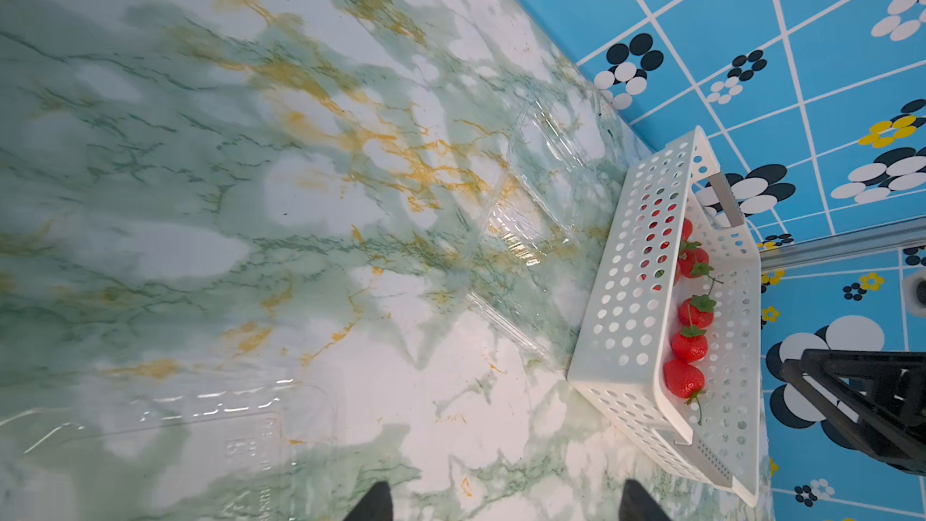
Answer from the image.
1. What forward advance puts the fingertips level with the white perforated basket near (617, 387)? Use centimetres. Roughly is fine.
14cm
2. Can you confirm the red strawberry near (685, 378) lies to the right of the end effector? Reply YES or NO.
YES
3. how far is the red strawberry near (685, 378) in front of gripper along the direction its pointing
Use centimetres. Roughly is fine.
25cm
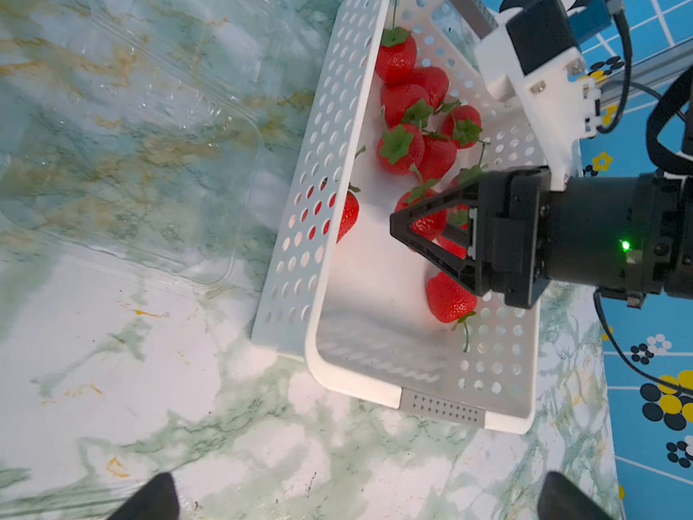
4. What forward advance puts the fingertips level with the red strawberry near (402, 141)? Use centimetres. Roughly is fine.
25cm
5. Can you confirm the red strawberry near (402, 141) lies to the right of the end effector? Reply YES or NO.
YES
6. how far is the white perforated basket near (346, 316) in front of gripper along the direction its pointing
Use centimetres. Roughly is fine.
18cm
